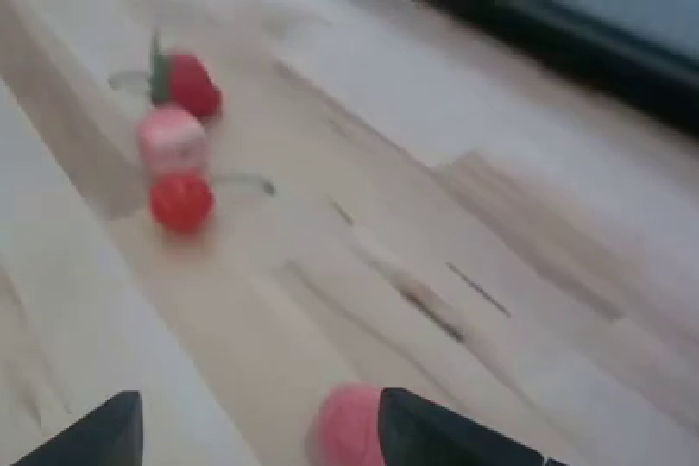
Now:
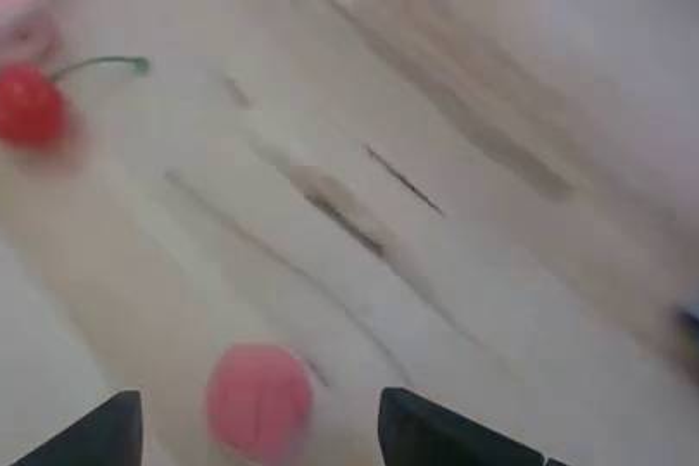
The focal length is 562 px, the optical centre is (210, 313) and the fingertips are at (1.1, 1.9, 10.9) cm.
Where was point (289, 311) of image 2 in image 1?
[382, 374]
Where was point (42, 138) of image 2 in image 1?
[188, 226]
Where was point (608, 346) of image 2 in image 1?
[662, 431]
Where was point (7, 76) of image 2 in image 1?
[172, 177]
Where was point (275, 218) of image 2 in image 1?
[373, 304]
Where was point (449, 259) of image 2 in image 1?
[520, 351]
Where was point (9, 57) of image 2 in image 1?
[171, 167]
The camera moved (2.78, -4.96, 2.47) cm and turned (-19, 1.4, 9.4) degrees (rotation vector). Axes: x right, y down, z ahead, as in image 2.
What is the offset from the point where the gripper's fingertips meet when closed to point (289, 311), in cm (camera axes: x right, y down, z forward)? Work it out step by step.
Match in image 1: (382, 374)
Lens distortion: small
With the camera's turn undone = (382, 374) rotated by (19, -1.4, -9.4) degrees = (364, 157)
Parallax in y = 157 - 311 = -154 px
Pixels from centre = 157 - 313 = -156 px
Depth = (focal length * move down - pixels from centre * move ahead) / parallax = (562 * (-4.96) - (-156) * 2.47) / (-154) = (-2787.52 - (-385.32)) / (-154) = -2402.2 / (-154) = 15.6 cm
Right of the camera = (x - centre x) * depth / focal length = (289 - 210) * 15.6 / 562 = 2.2 cm
Down from the camera = (y - centre y) * depth / focal length = (311 - 313) * 15.6 / 562 = -0.1 cm
Offset = (right, down, depth) - fingertips = (2.2, -0.1, 15.6) - (1.1, 1.9, 10.9) = (1.1, -2.0, 4.7) cm
Would the fingertips close on that exact spot? no
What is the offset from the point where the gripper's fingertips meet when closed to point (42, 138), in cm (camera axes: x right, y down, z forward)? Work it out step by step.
Match in image 1: (188, 226)
Lens distortion: small
With the camera's turn undone = (188, 226) rotated by (19, -1.4, -9.4) degrees = (139, 24)
Parallax in y = 24 - 138 = -114 px
Pixels from centre = 24 - 313 = -289 px
Depth = (focal length * move down - pixels from centre * move ahead) / parallax = (562 * (-4.96) - (-289) * 2.47) / (-114) = (-2787.52 - (-713.83)) / (-114) = -2073.69 / (-114) = 18.2 cm
Right of the camera = (x - centre x) * depth / focal length = (42 - 210) * 18.2 / 562 = -5.4 cm
Down from the camera = (y - centre y) * depth / focal length = (138 - 313) * 18.2 / 562 = -5.7 cm
Offset = (right, down, depth) - fingertips = (-5.4, -5.7, 18.2) - (1.1, 1.9, 10.9) = (-6.5, -7.6, 7.3) cm
Would the fingertips close on that exact spot? no
